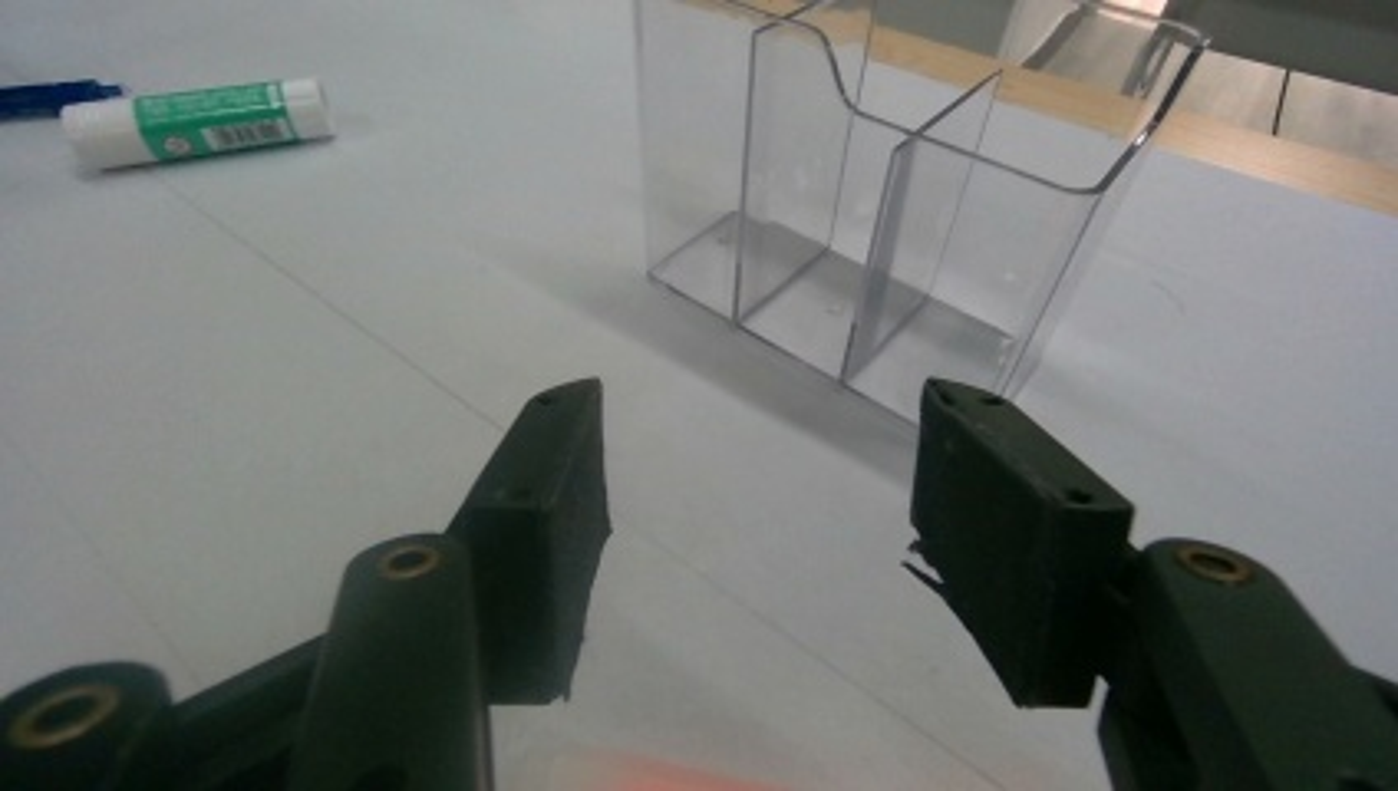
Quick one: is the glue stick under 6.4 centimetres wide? Yes
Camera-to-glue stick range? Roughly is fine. 29 centimetres
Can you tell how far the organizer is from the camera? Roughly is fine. 17 centimetres
